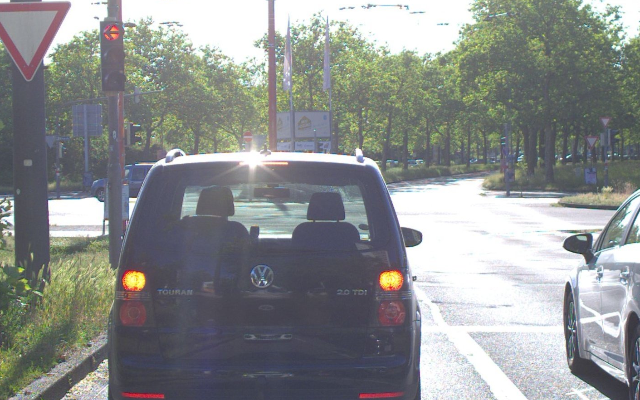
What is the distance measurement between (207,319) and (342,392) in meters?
0.80

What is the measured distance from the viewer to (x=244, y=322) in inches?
315

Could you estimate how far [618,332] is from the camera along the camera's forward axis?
10123mm

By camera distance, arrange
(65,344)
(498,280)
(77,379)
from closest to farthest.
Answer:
(77,379) < (65,344) < (498,280)

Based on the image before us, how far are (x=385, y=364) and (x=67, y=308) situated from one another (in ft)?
21.1

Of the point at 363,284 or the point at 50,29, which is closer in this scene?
the point at 363,284

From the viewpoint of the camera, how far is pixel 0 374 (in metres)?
10.3

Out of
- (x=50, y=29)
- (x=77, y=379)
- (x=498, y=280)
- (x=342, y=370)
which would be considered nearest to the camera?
(x=342, y=370)

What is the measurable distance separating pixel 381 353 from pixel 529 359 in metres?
4.91

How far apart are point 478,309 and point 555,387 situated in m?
6.32

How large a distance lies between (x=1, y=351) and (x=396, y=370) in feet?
15.0

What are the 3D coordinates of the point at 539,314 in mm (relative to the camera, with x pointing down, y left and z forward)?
(1225, -2357, 16675)

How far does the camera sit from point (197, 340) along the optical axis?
26.4 feet

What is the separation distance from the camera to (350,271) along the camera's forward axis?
8.02 meters

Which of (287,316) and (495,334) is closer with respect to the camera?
(287,316)

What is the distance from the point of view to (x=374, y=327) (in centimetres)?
803

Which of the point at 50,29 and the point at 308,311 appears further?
the point at 50,29

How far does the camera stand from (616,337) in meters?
10.3

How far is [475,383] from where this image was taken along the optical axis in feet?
36.8

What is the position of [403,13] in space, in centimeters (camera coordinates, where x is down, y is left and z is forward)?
(-461, -207, 3867)

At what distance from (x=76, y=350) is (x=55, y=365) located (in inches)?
26.3

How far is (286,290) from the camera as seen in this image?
7978 mm

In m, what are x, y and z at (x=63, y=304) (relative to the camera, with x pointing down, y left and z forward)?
(0.92, 2.28, 13.79)
